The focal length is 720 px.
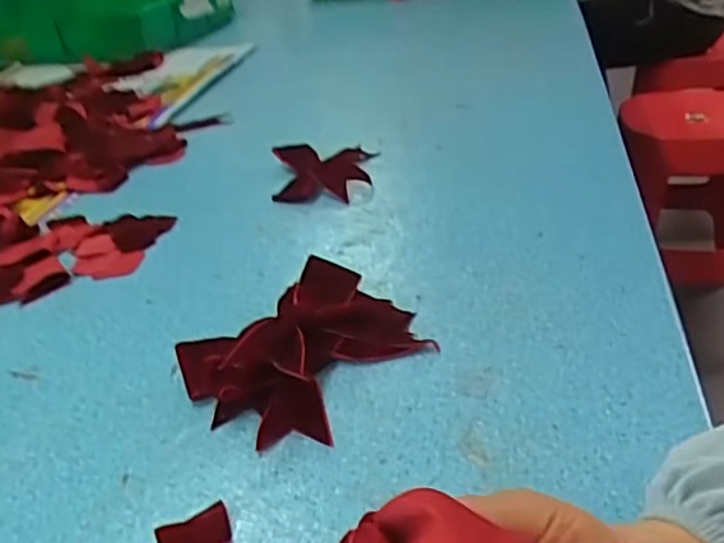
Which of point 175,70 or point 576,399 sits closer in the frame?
point 576,399

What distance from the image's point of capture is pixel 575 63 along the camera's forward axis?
3.768 ft

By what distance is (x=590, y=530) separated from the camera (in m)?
0.236

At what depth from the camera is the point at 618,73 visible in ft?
6.018

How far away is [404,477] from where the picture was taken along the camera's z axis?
36.4 cm

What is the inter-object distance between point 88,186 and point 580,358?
0.526 m

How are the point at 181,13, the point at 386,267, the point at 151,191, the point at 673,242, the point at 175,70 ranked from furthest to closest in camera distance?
1. the point at 673,242
2. the point at 181,13
3. the point at 175,70
4. the point at 151,191
5. the point at 386,267

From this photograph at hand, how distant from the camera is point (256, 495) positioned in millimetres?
361

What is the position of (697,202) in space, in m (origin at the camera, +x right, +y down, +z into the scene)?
(0.817, -0.169, 1.754)

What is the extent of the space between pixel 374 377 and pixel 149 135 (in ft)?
1.685

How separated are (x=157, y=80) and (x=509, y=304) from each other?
0.773 meters

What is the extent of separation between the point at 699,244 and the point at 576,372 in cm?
177.9

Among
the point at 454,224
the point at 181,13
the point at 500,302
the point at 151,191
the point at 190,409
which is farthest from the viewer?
the point at 181,13

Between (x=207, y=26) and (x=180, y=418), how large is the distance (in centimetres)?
108.3

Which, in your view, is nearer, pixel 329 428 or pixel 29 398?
pixel 329 428

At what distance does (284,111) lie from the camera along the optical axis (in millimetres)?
1307

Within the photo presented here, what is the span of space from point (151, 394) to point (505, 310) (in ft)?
0.767

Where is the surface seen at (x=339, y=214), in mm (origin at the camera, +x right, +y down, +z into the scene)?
(-20, -50, 632)

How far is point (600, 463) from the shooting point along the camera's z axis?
1.178ft

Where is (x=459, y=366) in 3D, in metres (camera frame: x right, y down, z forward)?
(0.059, 0.057, 0.434)

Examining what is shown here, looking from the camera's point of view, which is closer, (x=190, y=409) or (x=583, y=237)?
(x=190, y=409)

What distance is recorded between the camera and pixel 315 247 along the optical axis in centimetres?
58.4

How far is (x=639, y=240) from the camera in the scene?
540 millimetres
